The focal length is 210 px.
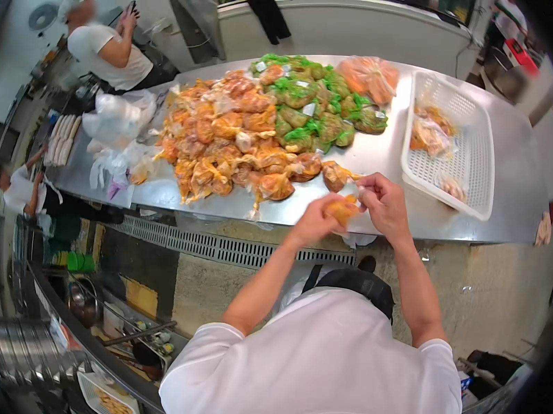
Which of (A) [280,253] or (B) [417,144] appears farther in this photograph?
(B) [417,144]

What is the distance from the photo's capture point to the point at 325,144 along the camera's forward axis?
23.16 inches

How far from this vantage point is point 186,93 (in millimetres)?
661

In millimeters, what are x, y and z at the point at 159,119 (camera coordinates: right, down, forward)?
(-539, -413, 822)

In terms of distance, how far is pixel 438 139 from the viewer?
513 millimetres

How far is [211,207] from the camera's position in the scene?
0.655m

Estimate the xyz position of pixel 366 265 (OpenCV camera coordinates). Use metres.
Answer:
(0.584, 0.376, 1.247)

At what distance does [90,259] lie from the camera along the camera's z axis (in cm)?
162.2

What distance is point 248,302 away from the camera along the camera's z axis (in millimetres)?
389

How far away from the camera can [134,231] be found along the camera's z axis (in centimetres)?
172.9

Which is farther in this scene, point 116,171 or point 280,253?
point 116,171

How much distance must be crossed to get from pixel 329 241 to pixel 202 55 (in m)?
1.640

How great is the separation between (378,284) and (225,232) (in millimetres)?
1263

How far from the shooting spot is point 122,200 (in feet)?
2.547

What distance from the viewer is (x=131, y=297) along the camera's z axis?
154.7 centimetres

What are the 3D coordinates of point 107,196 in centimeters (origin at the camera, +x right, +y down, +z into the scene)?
(-84.8, -4.9, 82.5)

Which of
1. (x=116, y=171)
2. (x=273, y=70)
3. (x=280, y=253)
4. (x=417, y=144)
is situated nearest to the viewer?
(x=280, y=253)

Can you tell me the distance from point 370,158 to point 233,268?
1219mm

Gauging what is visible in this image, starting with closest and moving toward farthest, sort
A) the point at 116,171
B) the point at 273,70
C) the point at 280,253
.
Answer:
the point at 280,253 < the point at 273,70 < the point at 116,171

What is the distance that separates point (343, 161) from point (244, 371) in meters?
0.594

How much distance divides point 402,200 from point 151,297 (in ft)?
6.551

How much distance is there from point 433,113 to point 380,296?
0.628 m
